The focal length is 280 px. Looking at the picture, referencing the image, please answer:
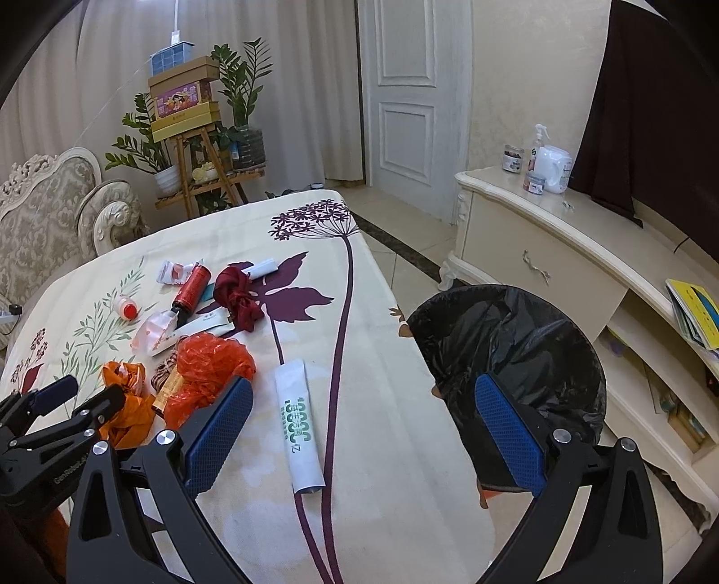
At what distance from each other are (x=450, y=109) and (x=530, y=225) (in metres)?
0.967

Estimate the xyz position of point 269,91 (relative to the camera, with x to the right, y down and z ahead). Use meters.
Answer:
(-0.606, -1.360, 1.323)

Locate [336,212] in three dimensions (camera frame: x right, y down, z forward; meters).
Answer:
(-0.037, -0.123, 0.368)

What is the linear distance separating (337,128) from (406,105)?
58.1cm

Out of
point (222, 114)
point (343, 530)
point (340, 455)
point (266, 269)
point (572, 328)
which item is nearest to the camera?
point (343, 530)

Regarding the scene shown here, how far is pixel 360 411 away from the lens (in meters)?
0.164

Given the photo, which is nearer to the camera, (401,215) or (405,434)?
(405,434)

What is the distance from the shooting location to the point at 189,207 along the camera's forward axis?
3.467ft

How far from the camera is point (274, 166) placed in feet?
5.550

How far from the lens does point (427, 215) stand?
1.708 meters

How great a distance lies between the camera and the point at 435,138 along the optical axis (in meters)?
1.384

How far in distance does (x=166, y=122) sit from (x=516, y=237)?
141.0 cm

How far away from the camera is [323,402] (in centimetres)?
16.8

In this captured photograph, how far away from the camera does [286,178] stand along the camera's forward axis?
70.99 inches

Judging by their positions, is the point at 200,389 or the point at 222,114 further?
the point at 222,114

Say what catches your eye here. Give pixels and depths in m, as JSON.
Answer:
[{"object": "black-lined bin", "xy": [508, 351], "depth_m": 0.334}, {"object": "cream sideboard", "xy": [561, 251], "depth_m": 0.616}, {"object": "white panelled door", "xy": [407, 94], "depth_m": 1.354}, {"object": "white tube", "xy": [299, 427], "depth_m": 0.147}]

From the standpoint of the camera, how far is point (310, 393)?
0.173m

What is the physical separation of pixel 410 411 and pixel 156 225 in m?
1.632
